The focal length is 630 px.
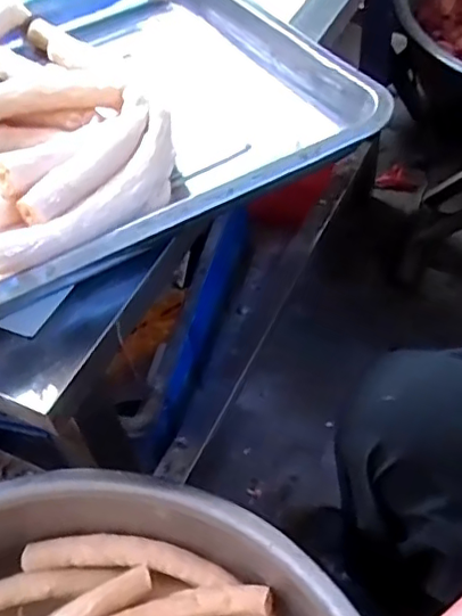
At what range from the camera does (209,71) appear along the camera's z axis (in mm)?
543

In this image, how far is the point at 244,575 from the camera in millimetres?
458

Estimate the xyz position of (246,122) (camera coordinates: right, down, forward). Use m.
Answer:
(0.013, -0.154, 0.532)

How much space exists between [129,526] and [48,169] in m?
0.27

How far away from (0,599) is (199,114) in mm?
427

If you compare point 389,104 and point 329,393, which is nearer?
point 389,104

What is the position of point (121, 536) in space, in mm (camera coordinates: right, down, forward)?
(-83, 172, 470)

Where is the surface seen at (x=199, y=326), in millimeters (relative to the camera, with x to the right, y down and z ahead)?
(-42, 25, 849)

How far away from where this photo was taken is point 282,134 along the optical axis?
1.636ft

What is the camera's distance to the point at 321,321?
1005 mm

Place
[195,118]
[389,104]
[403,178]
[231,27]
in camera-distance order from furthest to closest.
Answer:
[403,178]
[195,118]
[231,27]
[389,104]

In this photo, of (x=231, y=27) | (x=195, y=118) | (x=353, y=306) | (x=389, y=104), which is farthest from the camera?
(x=353, y=306)

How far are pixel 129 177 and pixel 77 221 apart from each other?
4.4 centimetres

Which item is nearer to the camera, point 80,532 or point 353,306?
point 80,532

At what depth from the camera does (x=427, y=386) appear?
33.7cm

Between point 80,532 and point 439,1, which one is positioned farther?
point 439,1

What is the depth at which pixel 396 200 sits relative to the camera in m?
1.19

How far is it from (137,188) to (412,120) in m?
0.99

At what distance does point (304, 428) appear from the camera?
2.917 ft

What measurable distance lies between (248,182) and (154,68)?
0.841 ft

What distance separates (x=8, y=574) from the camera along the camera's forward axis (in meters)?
0.47

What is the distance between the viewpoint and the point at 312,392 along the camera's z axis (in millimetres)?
935
